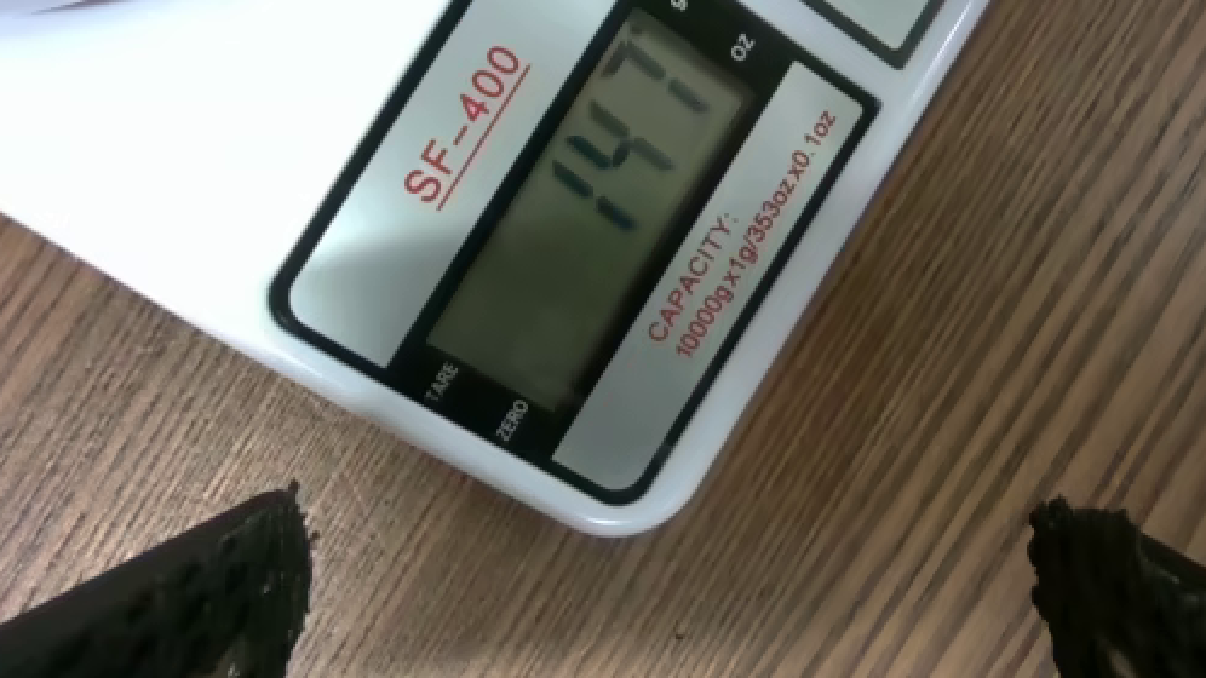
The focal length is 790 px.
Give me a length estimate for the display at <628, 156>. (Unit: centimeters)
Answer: 5.1
